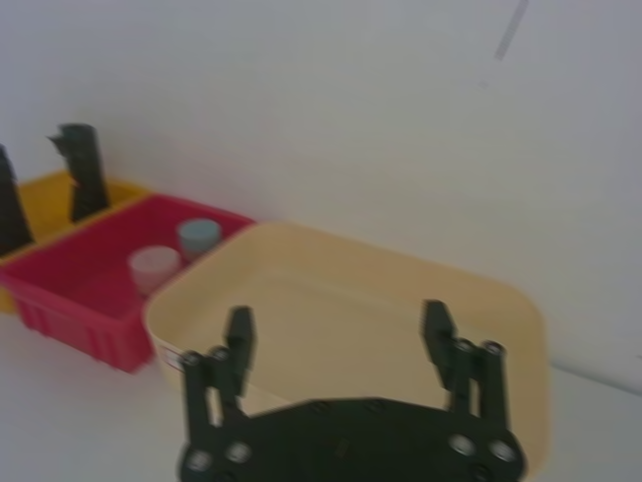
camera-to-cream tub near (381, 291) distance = 51cm
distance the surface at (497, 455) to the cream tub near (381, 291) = 41cm
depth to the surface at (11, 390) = 37cm
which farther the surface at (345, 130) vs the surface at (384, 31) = the surface at (345, 130)
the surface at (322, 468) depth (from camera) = 10cm
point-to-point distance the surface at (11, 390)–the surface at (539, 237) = 54cm
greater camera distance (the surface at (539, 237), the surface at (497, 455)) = the surface at (539, 237)
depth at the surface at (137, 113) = 56cm
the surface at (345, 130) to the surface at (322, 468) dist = 40cm
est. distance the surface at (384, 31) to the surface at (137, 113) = 36cm
